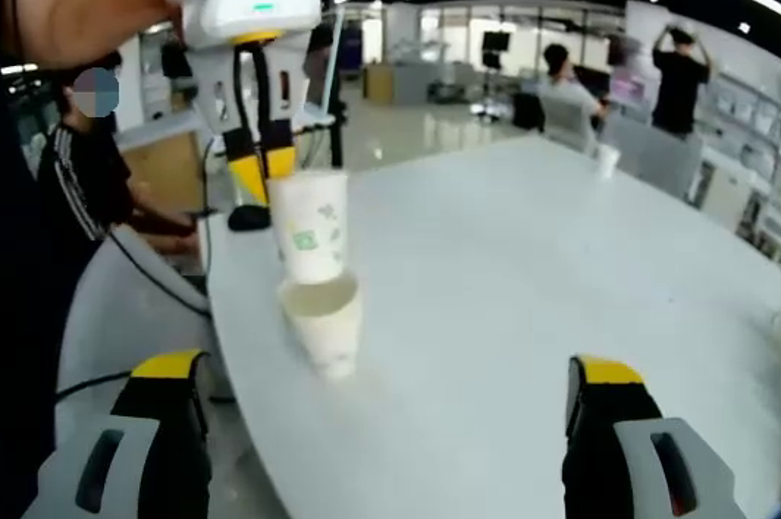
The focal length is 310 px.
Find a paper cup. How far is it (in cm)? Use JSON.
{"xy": [307, 198], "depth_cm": 21.7}
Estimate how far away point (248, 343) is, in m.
0.332
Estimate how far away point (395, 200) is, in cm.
64.5
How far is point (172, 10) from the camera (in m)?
0.133
